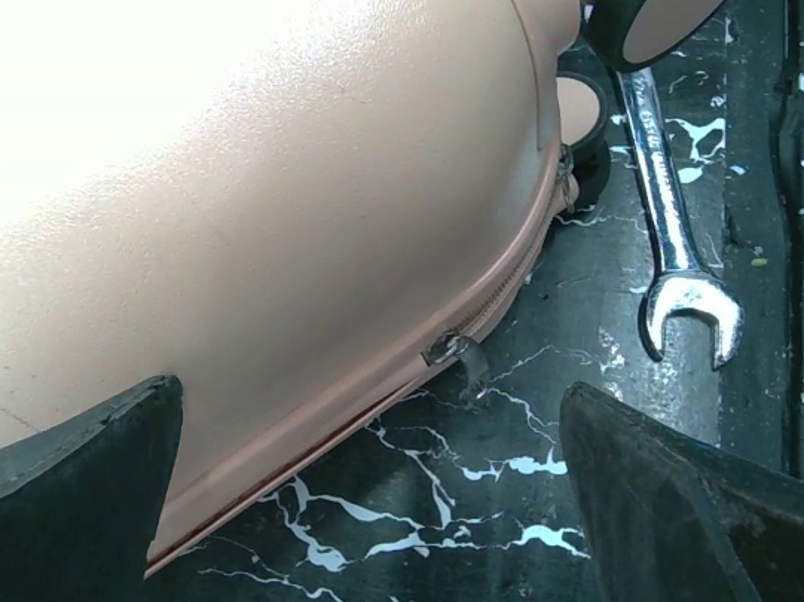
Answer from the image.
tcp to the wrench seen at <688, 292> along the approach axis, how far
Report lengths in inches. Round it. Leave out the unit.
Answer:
5
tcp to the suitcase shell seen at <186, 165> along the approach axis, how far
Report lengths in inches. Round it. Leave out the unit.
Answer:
1
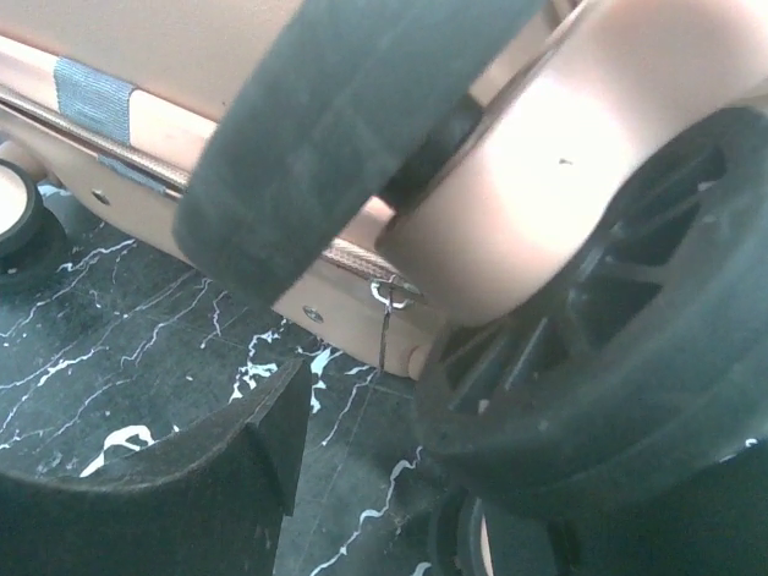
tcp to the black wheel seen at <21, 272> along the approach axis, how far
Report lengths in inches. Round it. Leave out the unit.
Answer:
4
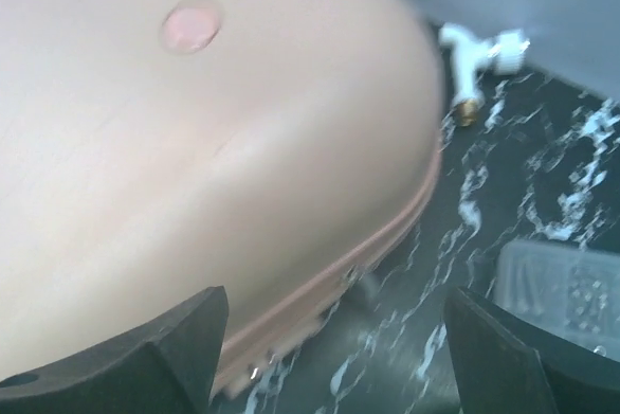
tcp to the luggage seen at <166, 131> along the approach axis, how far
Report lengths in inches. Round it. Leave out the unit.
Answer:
3
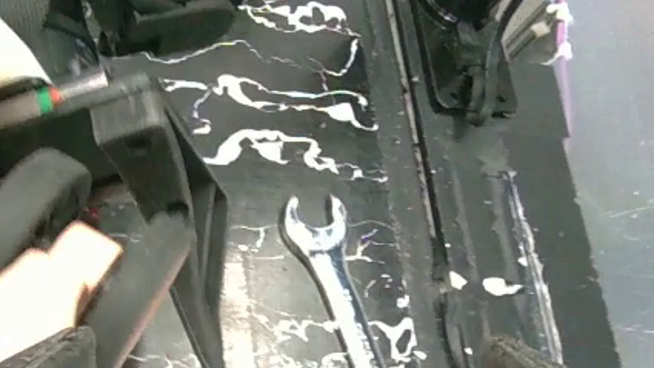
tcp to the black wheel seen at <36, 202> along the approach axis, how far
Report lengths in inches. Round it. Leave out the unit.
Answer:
2
